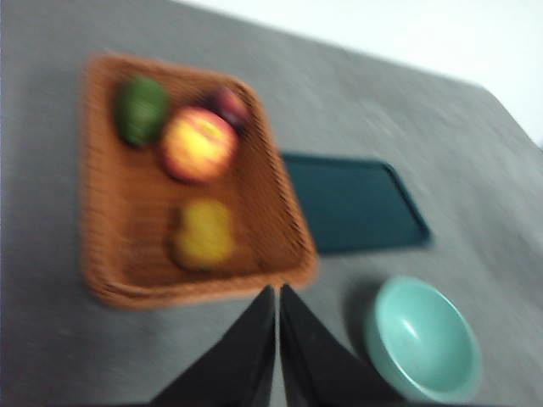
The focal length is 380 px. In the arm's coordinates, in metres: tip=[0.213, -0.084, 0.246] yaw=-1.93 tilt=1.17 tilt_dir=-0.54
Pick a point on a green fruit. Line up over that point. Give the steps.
Green fruit: pixel (142, 101)
Spot straight below the gripper: below the image
Error right in the image ≈ -0.089 m
Error up in the image ≈ 0.283 m
Image right, in the arm's axes = (cos(yaw), sin(yaw)) = (cos(-1.93), sin(-1.93)) = (-0.352, -0.936)
Image up, in the arm's axes = (-sin(yaw), cos(yaw)) = (0.936, -0.352)
Move = error right × image right + error up × image up = -0.089 × (-0.352, -0.936) + 0.283 × (0.936, -0.352) = (0.296, -0.016) m
New position = tip + move = (0.213, -0.084) + (0.296, -0.016) = (0.509, -0.100) m
Length of the move = √(0.296² + (-0.016)²) = 0.296 m
Already lined up (within 0.02 m)? 0.296 ≥ 0.02, so no
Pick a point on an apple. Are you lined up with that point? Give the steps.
Apple: pixel (198, 143)
Spot straight below the gripper: below the image
Error right in the image ≈ -0.027 m
Error up in the image ≈ 0.239 m
Image right, in the arm's axes = (cos(yaw), sin(yaw)) = (cos(-1.93), sin(-1.93)) = (-0.352, -0.936)
Image up, in the arm's axes = (-sin(yaw), cos(yaw)) = (0.936, -0.352)
Move = error right × image right + error up × image up = -0.027 × (-0.352, -0.936) + 0.239 × (0.936, -0.352) = (0.233, -0.059) m
New position = tip + move = (0.213, -0.084) + (0.233, -0.059) = (0.446, -0.143) m
Length of the move = √(0.233² + (-0.059)²) = 0.240 m
Lined up (within 0.02 m)? 0.240 ≥ 0.02, so no
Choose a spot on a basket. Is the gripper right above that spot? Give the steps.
Basket: pixel (131, 198)
Spot straight below the gripper: below the image
Error right in the image ≈ -0.073 m
Error up in the image ≈ 0.204 m
Image right, in the arm's axes = (cos(yaw), sin(yaw)) = (cos(-1.93), sin(-1.93)) = (-0.352, -0.936)
Image up, in the arm's axes = (-sin(yaw), cos(yaw)) = (0.936, -0.352)
Move = error right × image right + error up × image up = -0.073 × (-0.352, -0.936) + 0.204 × (0.936, -0.352) = (0.217, -0.003) m
New position = tip + move = (0.213, -0.084) + (0.217, -0.003) = (0.430, -0.087) m
Length of the move = √(0.217² + (-0.003)²) = 0.217 m
Lined up (within 0.02 m)? 0.217 ≥ 0.02, so no
